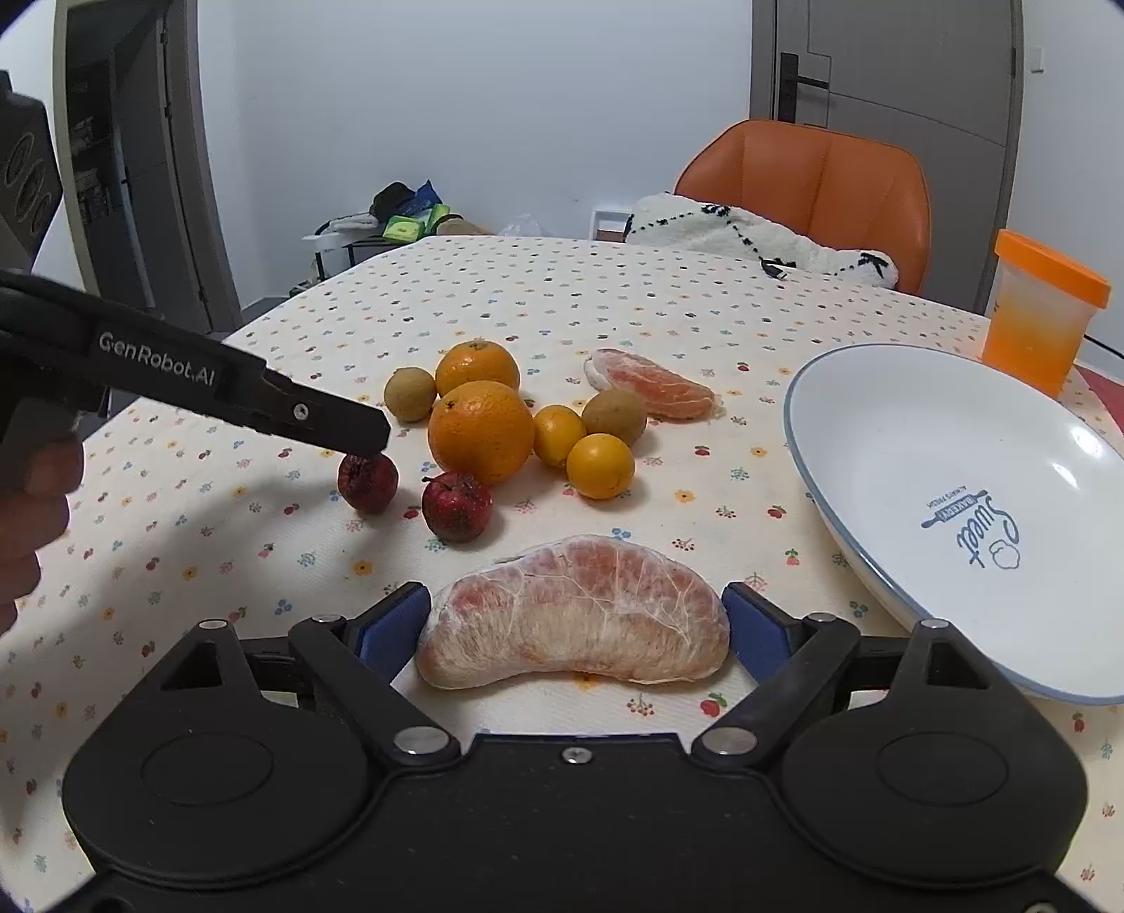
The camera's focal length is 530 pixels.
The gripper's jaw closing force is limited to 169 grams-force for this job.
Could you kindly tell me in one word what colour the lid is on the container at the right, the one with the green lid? Orange
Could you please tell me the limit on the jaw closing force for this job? 169 grams-force
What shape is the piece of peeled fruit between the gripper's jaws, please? A curved crescent
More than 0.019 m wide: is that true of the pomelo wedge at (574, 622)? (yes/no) Yes
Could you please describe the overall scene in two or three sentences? A table with a small floral-patterned cloth holds a loose group of fruit, some peeled citrus segments, a dish and an orange-lidded container. A black gripper is in the foreground, and part of another black device with a hand beside it reaches in from the left. Behind the table are a chair, a white wall and grey doors.
